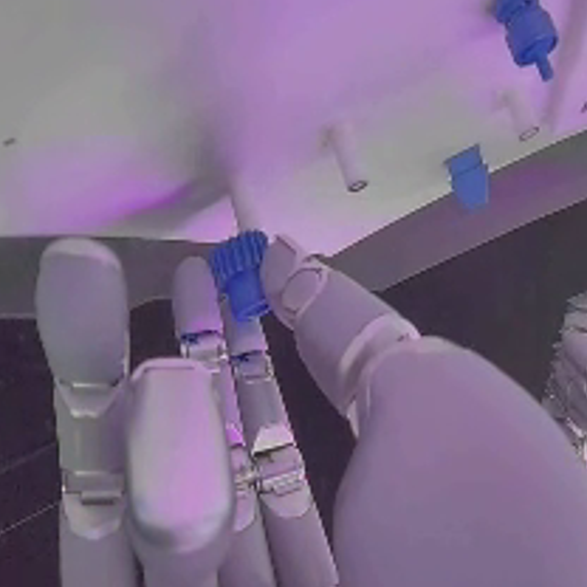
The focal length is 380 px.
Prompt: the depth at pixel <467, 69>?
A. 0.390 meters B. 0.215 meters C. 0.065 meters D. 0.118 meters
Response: D. 0.118 meters

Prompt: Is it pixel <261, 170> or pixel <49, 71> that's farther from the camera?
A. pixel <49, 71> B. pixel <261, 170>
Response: B. pixel <261, 170>

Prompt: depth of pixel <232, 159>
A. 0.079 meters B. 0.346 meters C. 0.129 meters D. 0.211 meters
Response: C. 0.129 meters

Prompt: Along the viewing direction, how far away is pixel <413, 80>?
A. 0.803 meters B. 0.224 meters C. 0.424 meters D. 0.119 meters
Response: D. 0.119 meters

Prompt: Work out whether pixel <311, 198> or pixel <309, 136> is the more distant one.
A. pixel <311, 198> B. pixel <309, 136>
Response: A. pixel <311, 198>

